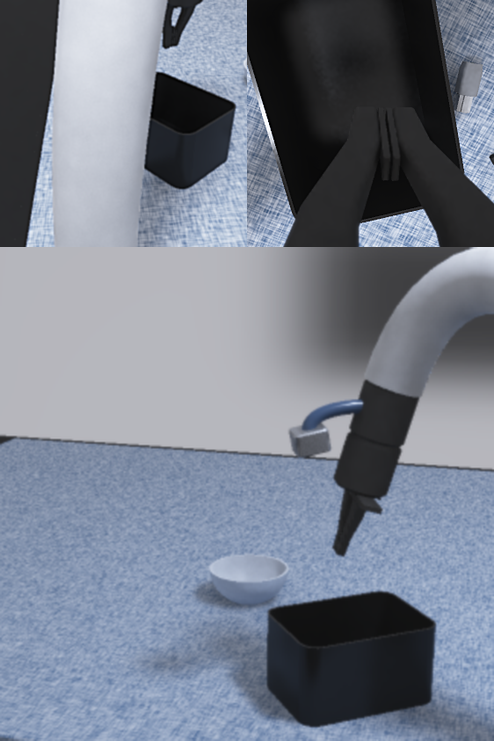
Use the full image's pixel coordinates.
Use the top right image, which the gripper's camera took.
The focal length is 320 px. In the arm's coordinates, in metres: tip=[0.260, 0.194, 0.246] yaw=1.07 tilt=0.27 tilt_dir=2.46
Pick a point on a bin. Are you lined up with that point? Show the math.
Bin: at (346, 68)
Where the gripper would land: (359, 64)
Offset right in the picture ≈ -0.011 m
Offset up in the picture ≈ -0.003 m
Picture right, in the arm's axes = (cos(yaw), sin(yaw)) = (cos(1.07), sin(1.07)) = (0.480, 0.877)
Picture up, in the arm's axes = (-sin(yaw), cos(yaw)) = (-0.877, 0.480)
Move = offset right × picture right + offset up × picture up = -0.011 × (0.480, 0.877) + (-0.003) × (-0.877, 0.480) = (-0.003, -0.011) m
Target = tip + move = (0.260, 0.194) + (-0.003, -0.011) = (0.257, 0.183) m
Length of the move = √((-0.003)² + (-0.011)²) = 0.011 m
Lined up (within 0.02 m)? 0.011 < 0.02, so yes
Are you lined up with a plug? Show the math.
Plug: at (467, 85)
Where the gripper would land: (359, 64)
Offset right in the picture ≈ 0.089 m
Offset up in the picture ≈ -0.016 m
Picture right, in the arm's axes = (cos(yaw), sin(yaw)) = (cos(1.07), sin(1.07)) = (0.480, 0.877)
Picture up, in the arm's axes = (-sin(yaw), cos(yaw)) = (-0.877, 0.480)
Move = offset right × picture right + offset up × picture up = 0.089 × (0.480, 0.877) + (-0.016) × (-0.877, 0.480) = (0.057, 0.070) m
Target = tip + move = (0.260, 0.194) + (0.057, 0.070) = (0.317, 0.264) m
Length of the move = √(0.057² + 0.070²) = 0.090 m
Lined up (within 0.02 m)? 0.090 ≥ 0.02, so no
